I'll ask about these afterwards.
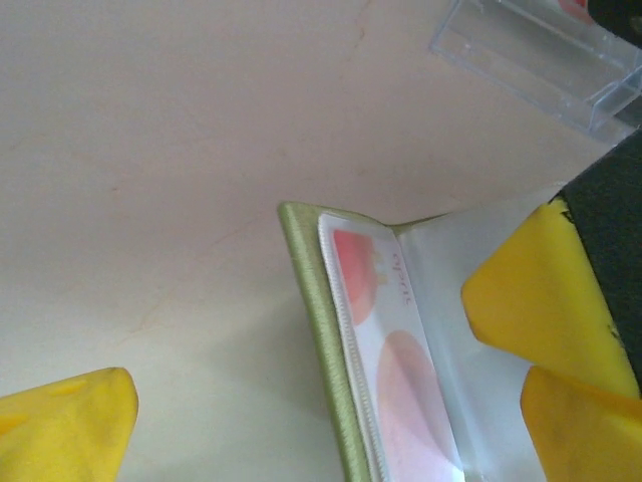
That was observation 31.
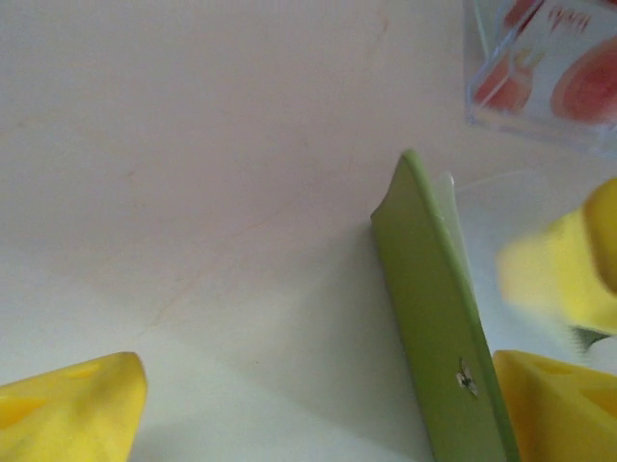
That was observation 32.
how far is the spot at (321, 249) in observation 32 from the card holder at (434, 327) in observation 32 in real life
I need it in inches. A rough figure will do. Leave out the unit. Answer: 2
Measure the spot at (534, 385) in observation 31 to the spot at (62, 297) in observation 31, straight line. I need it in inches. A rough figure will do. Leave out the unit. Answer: 6
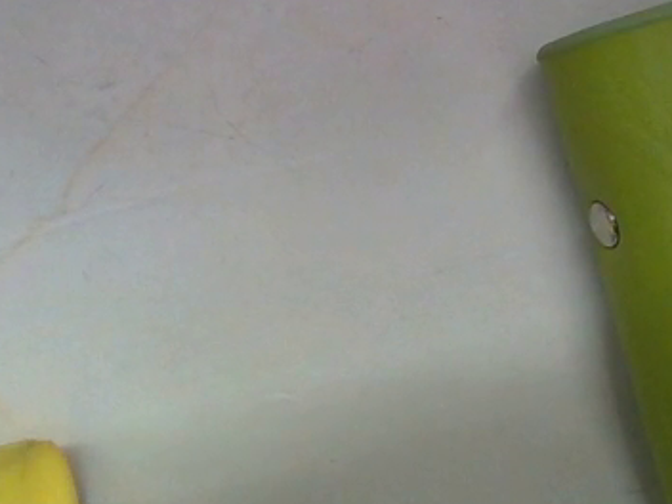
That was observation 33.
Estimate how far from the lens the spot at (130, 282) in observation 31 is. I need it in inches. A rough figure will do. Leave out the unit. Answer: 6
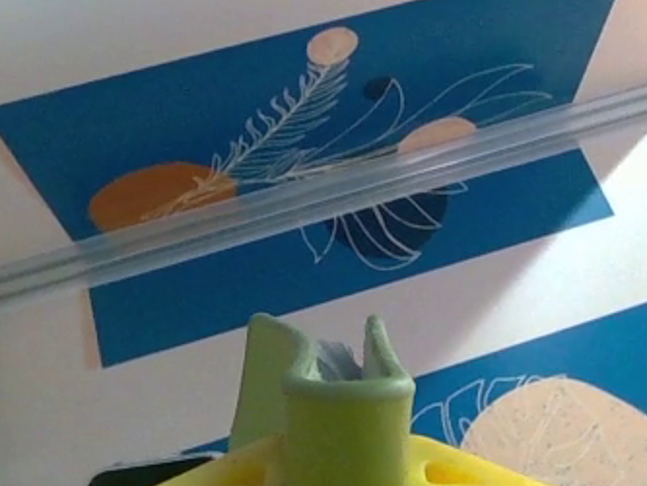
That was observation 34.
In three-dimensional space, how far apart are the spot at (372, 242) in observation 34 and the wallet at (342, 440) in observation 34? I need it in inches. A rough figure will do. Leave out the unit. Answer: 33
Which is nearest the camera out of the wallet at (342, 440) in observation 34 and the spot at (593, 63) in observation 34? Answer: wallet at (342, 440) in observation 34
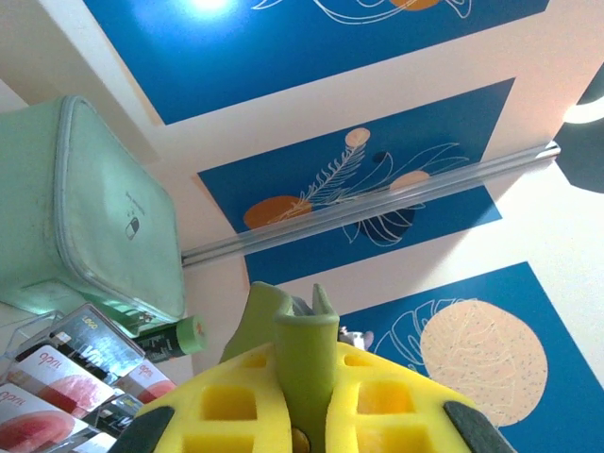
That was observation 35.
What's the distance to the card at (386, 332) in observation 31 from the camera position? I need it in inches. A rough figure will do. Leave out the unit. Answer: 5
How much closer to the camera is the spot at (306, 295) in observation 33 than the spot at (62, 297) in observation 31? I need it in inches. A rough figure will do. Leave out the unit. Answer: 2
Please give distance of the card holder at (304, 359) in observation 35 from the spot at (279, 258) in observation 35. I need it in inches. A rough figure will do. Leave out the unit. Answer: 33
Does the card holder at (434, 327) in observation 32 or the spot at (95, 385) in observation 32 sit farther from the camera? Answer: card holder at (434, 327) in observation 32
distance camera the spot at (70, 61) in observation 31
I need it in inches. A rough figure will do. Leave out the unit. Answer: 7
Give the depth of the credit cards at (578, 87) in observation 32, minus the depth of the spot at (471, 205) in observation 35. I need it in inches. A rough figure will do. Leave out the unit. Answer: -28
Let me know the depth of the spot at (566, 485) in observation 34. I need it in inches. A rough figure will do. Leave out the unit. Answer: 31
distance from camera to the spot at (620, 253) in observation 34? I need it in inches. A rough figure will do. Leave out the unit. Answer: 35
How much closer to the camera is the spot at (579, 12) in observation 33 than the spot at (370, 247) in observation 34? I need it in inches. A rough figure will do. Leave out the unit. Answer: 32
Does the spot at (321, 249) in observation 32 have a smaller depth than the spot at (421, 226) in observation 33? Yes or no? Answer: No
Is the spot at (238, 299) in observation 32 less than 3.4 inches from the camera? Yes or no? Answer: No
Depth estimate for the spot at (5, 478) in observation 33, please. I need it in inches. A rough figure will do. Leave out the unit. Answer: 4
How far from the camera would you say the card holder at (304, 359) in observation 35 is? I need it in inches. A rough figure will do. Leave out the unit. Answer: 3
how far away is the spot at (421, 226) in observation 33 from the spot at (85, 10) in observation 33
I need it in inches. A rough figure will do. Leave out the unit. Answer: 2
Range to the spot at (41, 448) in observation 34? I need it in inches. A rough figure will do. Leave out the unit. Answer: 32
